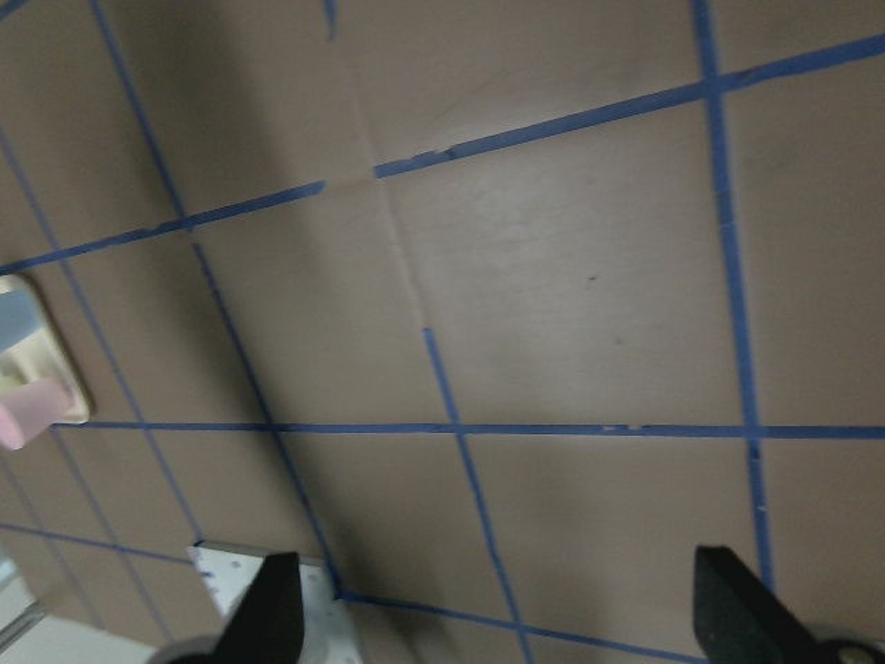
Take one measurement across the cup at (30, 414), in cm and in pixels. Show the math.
Real span ≈ 6.3 cm
Endpoints: (13, 390), (42, 429)
Span in the image = √((42 - 13)² + (429 - 390)²) = 49 px
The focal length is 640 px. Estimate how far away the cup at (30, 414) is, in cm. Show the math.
Distance from the camera = focal length · real span / span in the image = 640 · 6.3 / 49 = 82.3 cm
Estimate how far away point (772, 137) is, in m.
0.368
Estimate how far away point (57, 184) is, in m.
0.696
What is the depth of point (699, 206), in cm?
40.3
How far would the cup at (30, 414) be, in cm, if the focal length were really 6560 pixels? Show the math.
Distance from the camera = focal length · real span / span in the image = 6560 · 6.3 / 49 = 843.4 cm
